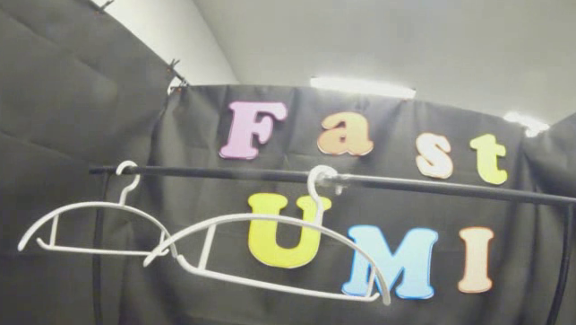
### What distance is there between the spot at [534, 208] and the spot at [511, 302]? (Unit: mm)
roughly 262mm

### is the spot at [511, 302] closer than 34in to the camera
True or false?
true

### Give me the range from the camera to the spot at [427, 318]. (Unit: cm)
Looks like 46.4cm.

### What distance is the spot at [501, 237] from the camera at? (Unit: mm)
It's 498mm away.

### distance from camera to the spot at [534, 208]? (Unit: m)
I'd say 0.498m.

